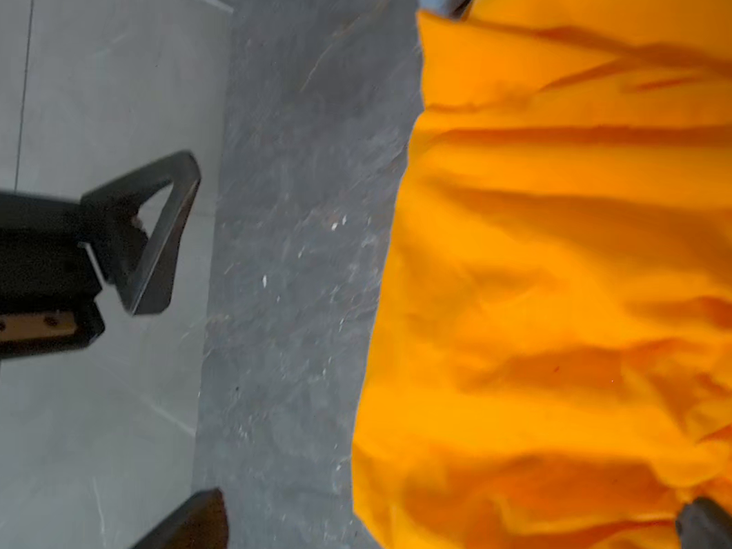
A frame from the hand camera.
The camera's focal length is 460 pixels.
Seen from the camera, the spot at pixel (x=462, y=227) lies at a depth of 23 cm.
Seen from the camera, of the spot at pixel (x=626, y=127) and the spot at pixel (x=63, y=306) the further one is the spot at pixel (x=63, y=306).
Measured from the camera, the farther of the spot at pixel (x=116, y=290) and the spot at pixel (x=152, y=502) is the spot at pixel (x=152, y=502).
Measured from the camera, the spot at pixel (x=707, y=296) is 13 cm away.
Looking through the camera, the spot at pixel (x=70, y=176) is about 60 cm away.
